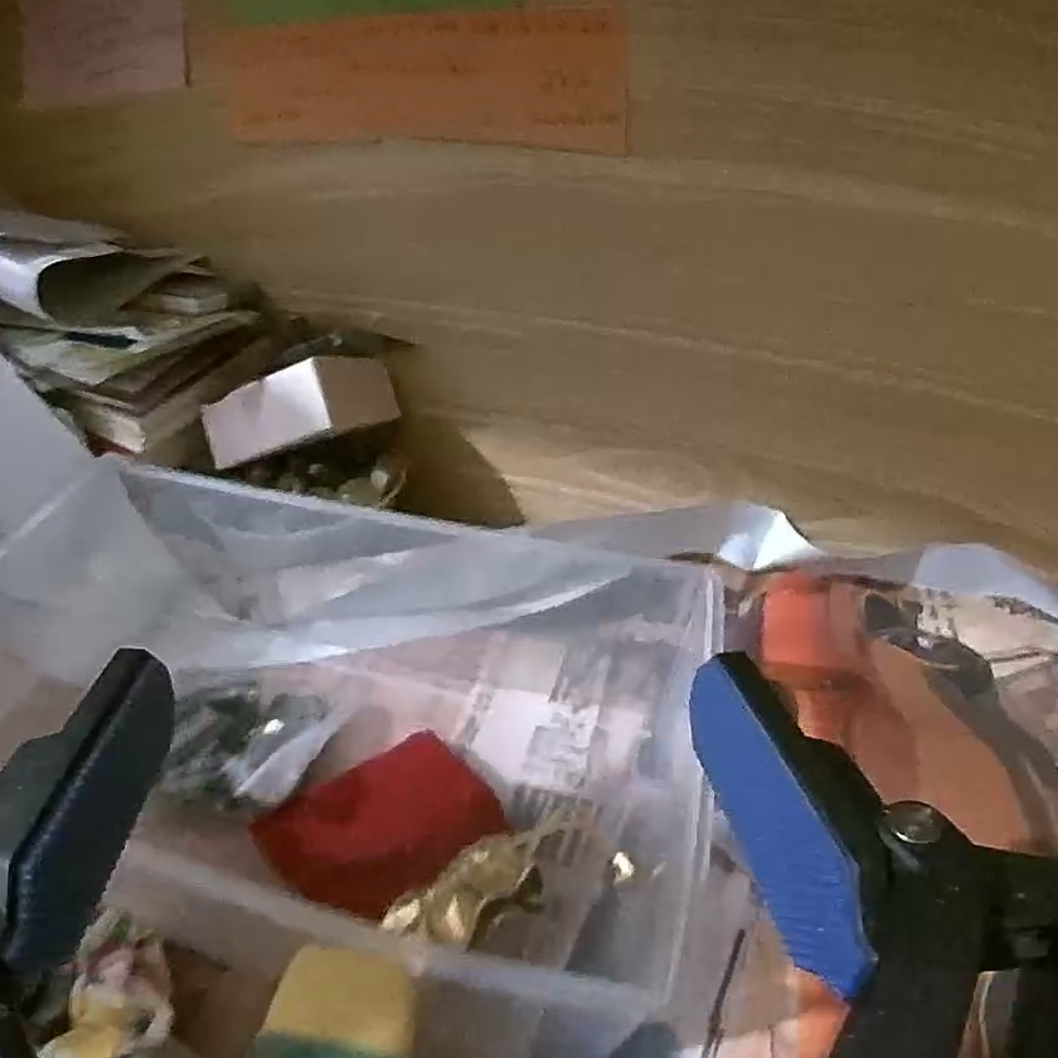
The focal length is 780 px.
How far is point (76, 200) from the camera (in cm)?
44.4
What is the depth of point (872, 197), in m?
0.263
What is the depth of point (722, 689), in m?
0.102
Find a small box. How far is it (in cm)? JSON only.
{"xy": [334, 396], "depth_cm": 35.0}
